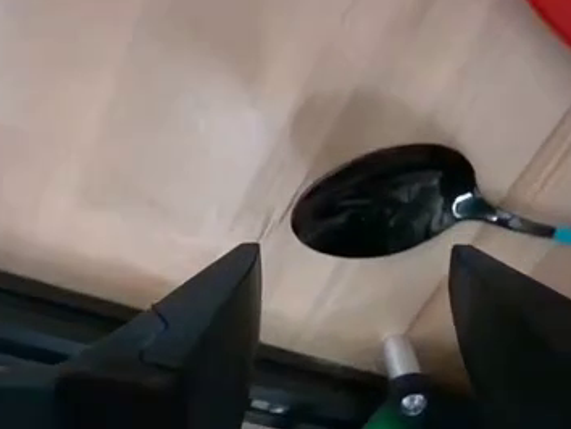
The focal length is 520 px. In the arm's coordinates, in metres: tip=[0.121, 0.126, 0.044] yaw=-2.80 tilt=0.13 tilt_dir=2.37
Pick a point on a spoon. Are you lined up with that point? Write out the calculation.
Spoon: pixel (389, 200)
Spot straight below the gripper: (345, 189)
Gap right in the picture ≈ 0.013 m
Gap up in the picture ≈ -0.005 m
Picture right, in the arm's axes = (cos(yaw), sin(yaw)) = (cos(-2.80), sin(-2.80)) = (-0.942, -0.335)
Picture up, in the arm's axes = (-sin(yaw), cos(yaw)) = (0.335, -0.942)
Move = gap right * picture right + gap up * picture up = 0.013 * (-0.942, -0.335) + (-0.005) * (0.335, -0.942) = (-0.014, 0.000) m
Goal = tip + move = (0.121, 0.126) + (-0.014, 0.000) = (0.107, 0.126) m
Length of the move = sqrt((-0.014)^2 + 0.000^2) = 0.014 m
Lined up (within 0.02 m)? 0.014 < 0.02, so yes
